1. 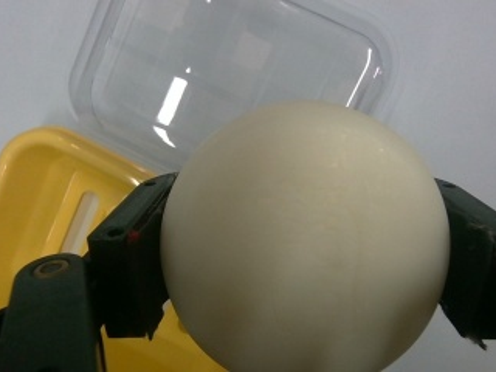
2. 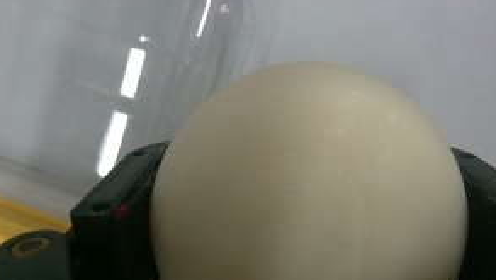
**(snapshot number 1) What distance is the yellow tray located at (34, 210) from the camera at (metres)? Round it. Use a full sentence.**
The yellow tray located at (34, 210) appears at a camera distance of 0.16 metres.

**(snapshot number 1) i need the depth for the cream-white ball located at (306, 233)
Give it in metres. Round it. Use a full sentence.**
The cream-white ball located at (306, 233) sits 0.07 metres from the camera.

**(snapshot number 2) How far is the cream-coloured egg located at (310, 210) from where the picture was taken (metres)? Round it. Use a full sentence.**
The cream-coloured egg located at (310, 210) sits 0.06 metres from the camera.

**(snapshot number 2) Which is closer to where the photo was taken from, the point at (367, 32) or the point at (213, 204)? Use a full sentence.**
The nearer to the camera, of the point at (367, 32) and the point at (213, 204), is the point at (213, 204).

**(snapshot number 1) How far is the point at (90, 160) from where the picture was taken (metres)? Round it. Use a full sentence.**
The point at (90, 160) appears at a camera distance of 0.14 metres.

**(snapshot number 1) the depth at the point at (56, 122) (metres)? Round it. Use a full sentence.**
The range from the camera to the point at (56, 122) is 0.18 metres.

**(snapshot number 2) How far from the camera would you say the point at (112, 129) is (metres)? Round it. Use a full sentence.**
Relative to the camera, the point at (112, 129) sits at a depth of 0.14 metres.

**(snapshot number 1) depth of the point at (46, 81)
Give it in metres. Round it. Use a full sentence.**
The image puts the point at (46, 81) at a depth of 0.18 metres.

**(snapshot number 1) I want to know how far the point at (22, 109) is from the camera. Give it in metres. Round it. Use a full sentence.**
Looking through the camera, the point at (22, 109) is about 0.18 metres away.

